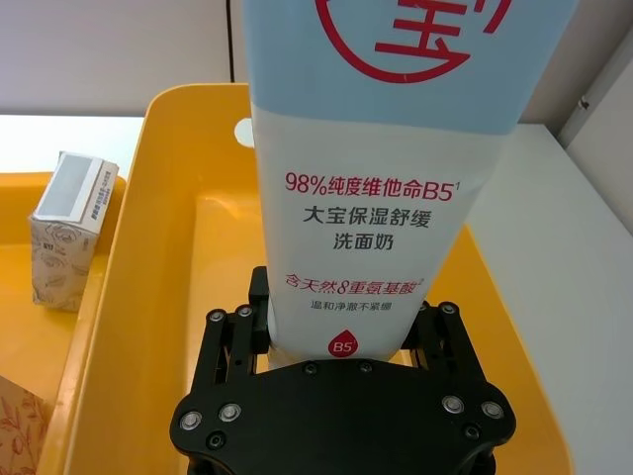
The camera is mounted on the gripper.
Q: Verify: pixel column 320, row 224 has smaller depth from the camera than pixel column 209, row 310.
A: Yes.
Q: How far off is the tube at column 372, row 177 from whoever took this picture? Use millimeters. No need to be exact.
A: 89 mm.
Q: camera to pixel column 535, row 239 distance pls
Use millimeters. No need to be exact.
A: 384 mm.
